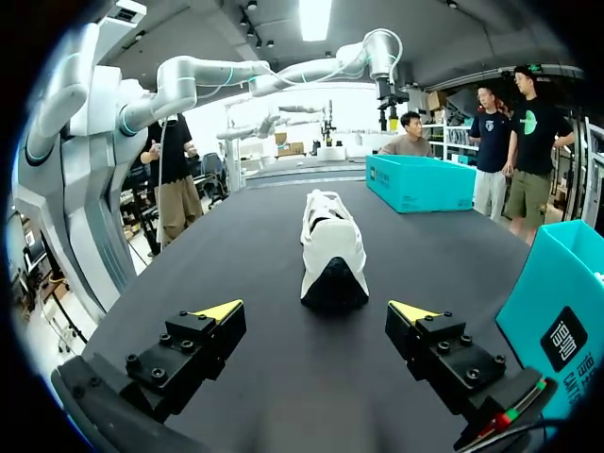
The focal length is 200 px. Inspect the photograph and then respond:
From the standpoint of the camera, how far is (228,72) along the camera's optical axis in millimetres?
482

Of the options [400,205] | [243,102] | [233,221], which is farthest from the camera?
[243,102]

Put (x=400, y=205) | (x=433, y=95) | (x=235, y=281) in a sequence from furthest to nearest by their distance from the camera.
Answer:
(x=433, y=95), (x=400, y=205), (x=235, y=281)

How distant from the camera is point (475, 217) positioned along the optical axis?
1.546 ft

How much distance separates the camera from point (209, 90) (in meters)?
3.562

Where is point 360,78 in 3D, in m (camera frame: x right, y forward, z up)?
(1.031, 3.556, 3.606)

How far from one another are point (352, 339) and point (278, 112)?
1.687 metres

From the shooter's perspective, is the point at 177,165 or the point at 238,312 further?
the point at 177,165

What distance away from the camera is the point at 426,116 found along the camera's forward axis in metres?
3.866

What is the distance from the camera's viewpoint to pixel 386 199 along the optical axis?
615mm

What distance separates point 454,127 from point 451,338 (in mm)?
4167

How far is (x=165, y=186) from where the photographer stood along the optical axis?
1200 millimetres

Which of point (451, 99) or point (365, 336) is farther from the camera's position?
point (451, 99)

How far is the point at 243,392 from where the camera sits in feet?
0.461

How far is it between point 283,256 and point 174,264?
0.855 feet

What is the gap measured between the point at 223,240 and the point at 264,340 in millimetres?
321

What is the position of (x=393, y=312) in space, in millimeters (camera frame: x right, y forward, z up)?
(42, 98, -44)

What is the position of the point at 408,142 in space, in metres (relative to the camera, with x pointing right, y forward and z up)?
(0.957, 1.776, 0.948)

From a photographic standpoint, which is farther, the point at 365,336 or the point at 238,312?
the point at 365,336

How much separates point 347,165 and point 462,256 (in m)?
1.403

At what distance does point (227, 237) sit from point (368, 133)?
13.622 feet

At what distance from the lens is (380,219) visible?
1.641ft

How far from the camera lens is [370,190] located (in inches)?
30.49
